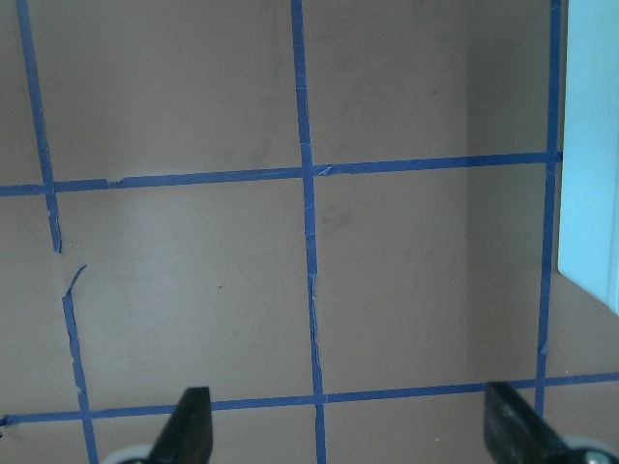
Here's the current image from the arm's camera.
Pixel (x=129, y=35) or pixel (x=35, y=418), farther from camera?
Pixel (x=35, y=418)
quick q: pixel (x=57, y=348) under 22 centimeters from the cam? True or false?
False
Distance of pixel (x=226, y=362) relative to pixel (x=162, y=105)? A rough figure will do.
26 centimeters
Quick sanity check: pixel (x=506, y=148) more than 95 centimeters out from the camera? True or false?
False
